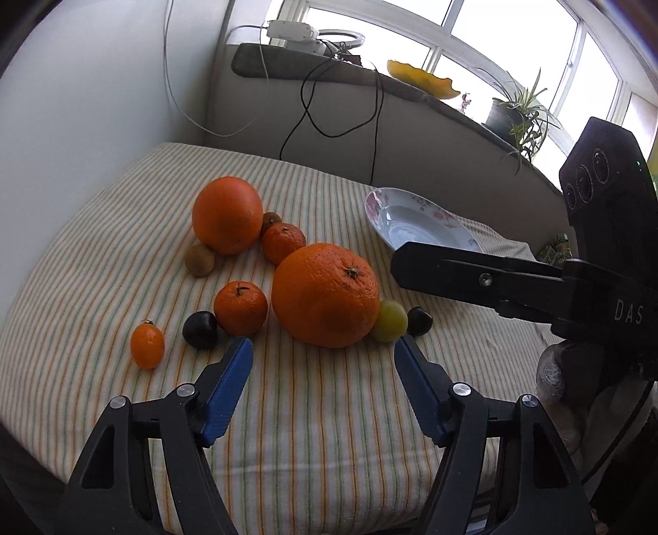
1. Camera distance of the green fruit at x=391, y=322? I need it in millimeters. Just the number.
178
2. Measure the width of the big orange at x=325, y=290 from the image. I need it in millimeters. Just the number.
70
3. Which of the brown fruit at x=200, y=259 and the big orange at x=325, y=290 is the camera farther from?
brown fruit
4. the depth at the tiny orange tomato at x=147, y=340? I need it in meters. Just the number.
0.122
